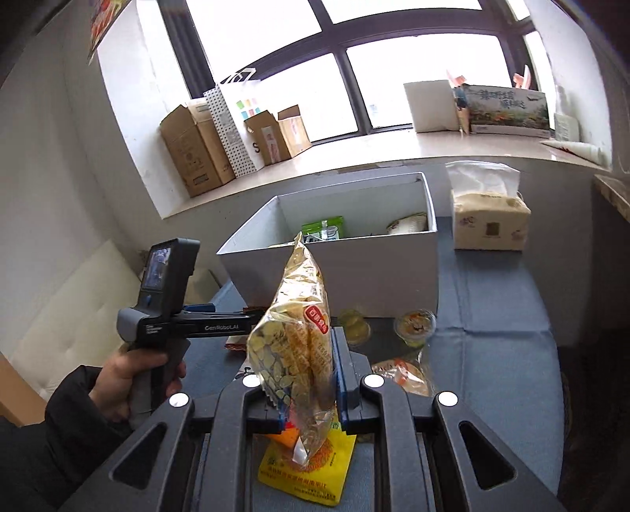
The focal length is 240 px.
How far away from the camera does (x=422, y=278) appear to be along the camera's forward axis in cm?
24.0

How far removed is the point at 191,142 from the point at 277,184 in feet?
1.731

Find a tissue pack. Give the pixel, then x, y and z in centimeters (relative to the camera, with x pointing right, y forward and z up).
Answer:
[488, 213], at (26.7, 28.2, 8.9)

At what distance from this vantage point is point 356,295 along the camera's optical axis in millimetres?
287

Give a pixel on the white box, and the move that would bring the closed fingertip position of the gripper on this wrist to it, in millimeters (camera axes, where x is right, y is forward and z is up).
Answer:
[335,271], offset (27, 145, 38)

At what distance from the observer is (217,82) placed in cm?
92.5

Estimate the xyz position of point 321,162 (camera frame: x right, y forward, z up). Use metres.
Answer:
(0.029, 0.585, 0.286)

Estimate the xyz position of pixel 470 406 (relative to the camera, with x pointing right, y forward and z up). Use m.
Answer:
(0.152, 0.167, -0.128)

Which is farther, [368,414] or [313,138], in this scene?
[313,138]

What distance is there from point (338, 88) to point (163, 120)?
29.54 inches

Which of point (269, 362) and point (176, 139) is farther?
point (176, 139)

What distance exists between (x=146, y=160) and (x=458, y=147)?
1072 millimetres

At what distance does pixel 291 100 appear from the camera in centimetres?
90.1

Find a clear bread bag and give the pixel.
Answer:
(293, 339)

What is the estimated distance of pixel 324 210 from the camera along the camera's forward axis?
451 millimetres

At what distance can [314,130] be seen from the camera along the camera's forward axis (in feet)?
3.173

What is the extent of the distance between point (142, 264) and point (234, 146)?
92.3cm

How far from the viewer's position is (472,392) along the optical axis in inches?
6.97

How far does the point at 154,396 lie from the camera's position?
177 mm

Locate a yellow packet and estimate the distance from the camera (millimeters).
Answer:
[310,468], 164 millimeters

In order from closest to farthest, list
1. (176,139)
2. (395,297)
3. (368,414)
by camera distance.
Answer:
(368,414) → (395,297) → (176,139)
